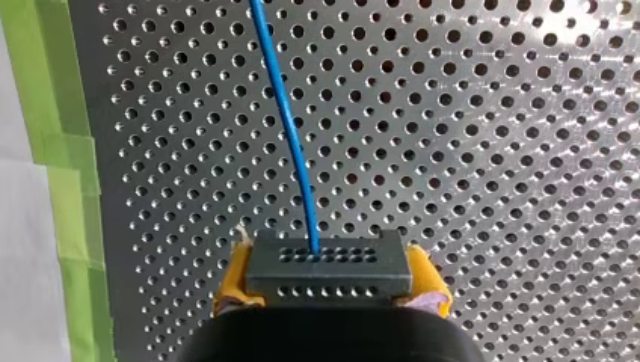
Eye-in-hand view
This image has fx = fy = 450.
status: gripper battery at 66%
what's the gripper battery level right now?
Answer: it's at 66%
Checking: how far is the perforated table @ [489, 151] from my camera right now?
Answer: 31.7cm
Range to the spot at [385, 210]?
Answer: 34.0cm
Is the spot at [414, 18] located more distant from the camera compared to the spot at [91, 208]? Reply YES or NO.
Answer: NO
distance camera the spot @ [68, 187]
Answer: 35.6cm
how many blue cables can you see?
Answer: just one
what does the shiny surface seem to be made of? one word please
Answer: metal
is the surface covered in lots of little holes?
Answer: yes, it has rows of small holes all over it.
